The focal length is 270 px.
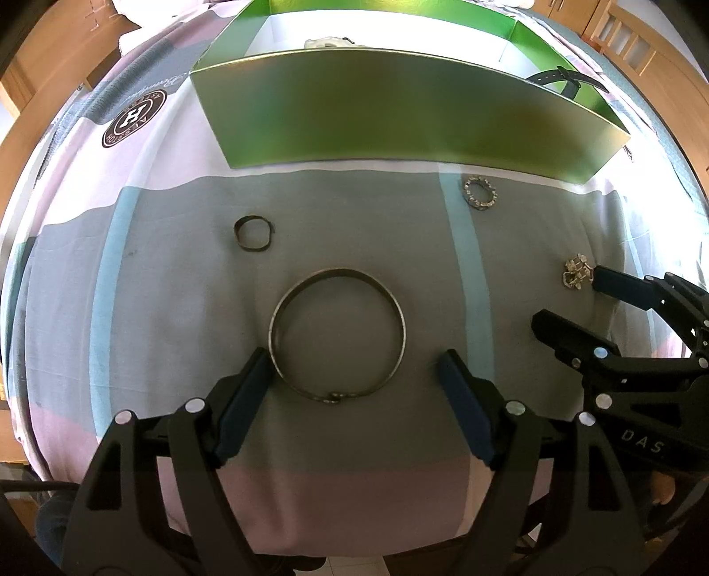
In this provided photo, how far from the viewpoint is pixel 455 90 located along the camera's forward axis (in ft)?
0.317

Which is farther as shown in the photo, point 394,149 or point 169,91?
point 169,91

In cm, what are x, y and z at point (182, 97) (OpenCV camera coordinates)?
(-14.4, -15.5, 15.5)

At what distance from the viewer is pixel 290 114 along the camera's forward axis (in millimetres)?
109

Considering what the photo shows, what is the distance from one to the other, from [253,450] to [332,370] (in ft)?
0.174

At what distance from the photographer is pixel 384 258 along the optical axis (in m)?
0.129

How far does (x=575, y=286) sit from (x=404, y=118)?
0.143 m

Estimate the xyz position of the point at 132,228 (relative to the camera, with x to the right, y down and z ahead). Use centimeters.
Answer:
(-13.7, -3.3, 12.5)

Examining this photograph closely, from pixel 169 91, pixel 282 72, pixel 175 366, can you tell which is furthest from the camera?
pixel 169 91

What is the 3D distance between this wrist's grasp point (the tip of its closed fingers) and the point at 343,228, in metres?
0.061

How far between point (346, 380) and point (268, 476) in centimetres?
5.9

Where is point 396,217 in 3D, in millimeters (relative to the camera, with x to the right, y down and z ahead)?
(22, -33, 137)

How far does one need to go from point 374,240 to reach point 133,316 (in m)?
0.137

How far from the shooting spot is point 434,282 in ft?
0.417

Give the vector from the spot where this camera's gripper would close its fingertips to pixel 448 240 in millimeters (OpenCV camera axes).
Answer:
(49, -56, 4)

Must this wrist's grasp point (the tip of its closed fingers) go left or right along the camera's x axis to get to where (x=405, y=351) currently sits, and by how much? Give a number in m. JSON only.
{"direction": "right", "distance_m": 0.023}

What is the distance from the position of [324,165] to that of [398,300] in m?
0.086

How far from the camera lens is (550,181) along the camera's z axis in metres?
0.156

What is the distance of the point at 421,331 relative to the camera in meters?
0.120

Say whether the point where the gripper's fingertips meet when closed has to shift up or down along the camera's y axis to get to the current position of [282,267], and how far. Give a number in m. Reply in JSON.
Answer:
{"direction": "up", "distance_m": 0.042}

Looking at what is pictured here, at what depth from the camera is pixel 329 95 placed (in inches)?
3.95

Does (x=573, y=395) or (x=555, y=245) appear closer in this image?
(x=573, y=395)

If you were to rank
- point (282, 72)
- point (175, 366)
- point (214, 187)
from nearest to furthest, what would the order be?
point (282, 72)
point (175, 366)
point (214, 187)

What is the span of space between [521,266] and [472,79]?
102 mm

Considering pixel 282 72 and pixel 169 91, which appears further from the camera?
pixel 169 91

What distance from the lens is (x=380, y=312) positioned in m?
0.121

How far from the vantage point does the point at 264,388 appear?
10.1cm
